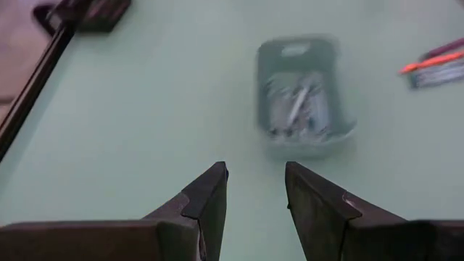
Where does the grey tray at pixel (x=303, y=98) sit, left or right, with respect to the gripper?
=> right
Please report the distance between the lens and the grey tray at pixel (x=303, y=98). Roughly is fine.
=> 30 cm
